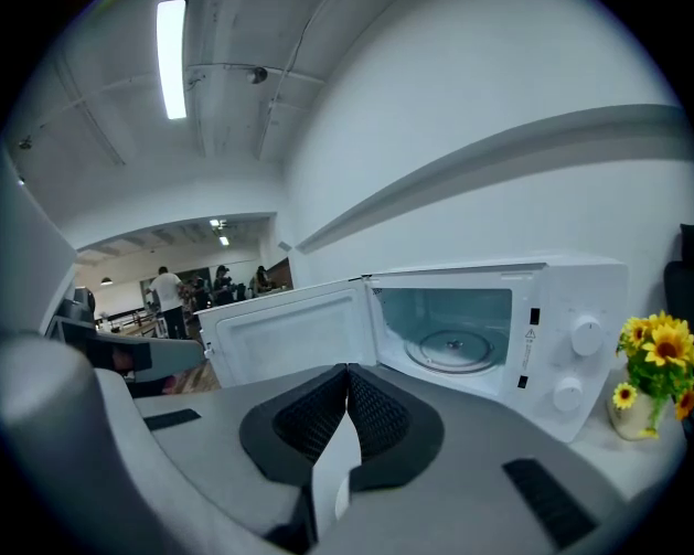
Tell me the distance from the viewpoint to the point at x=271, y=180. In cm, please. Round it.
About 249 centimetres.
I'm trying to figure out if the point at x=434, y=384 or the point at x=316, y=416 is closer to the camera. Which?
The point at x=316, y=416.
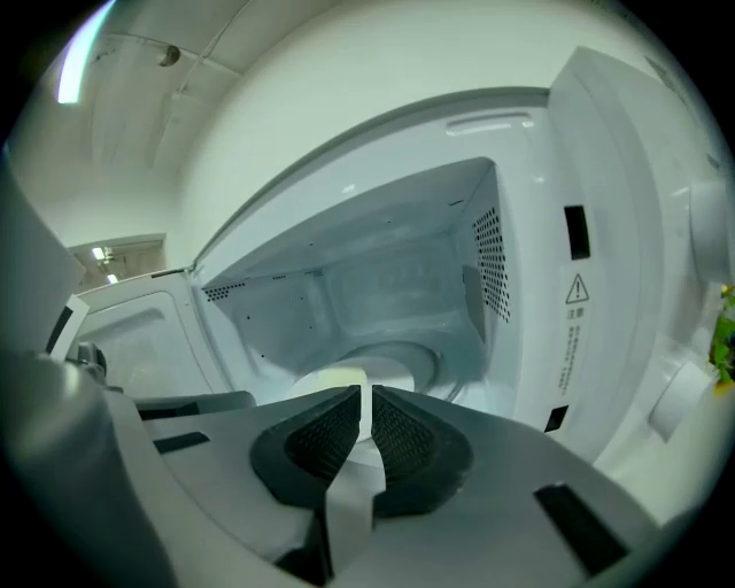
Tell me the distance from the viewpoint to the point at x=442, y=301. In cm, please. Round it.
About 32 centimetres.
I'm trying to figure out if the point at x=215, y=226 or the point at x=374, y=187 is closer to the camera. Which?
The point at x=374, y=187.
